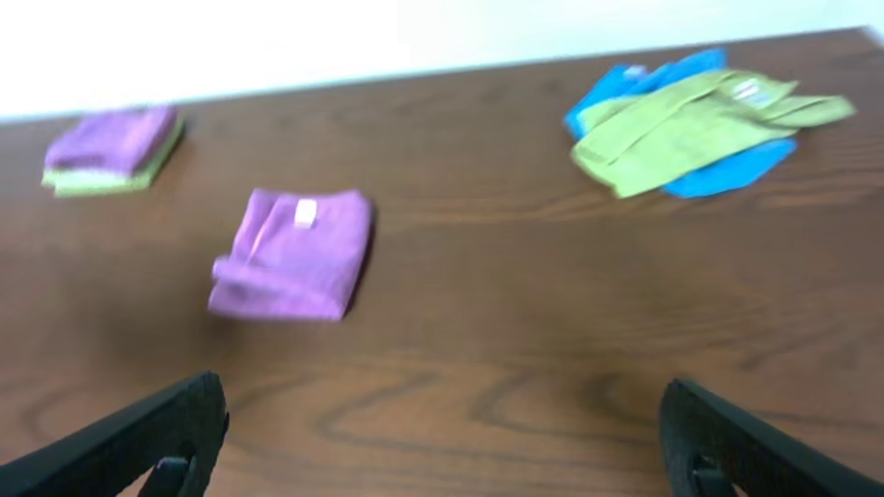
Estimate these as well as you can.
**what depth is the lime-green cloth seen at [665, 131] at
A rough figure will do. Write numbers in words.**
Five hundred twenty-five millimetres

**How long do you think the lime-green cloth seen at [665, 131] is? A rough figure will do. Write numbers in words.**
Two hundred seventy-three millimetres

